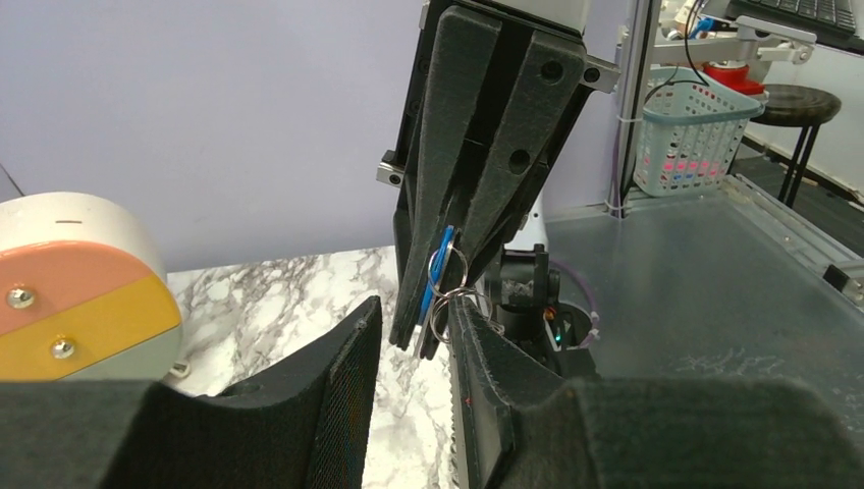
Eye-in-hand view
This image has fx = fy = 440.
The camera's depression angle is 35°.
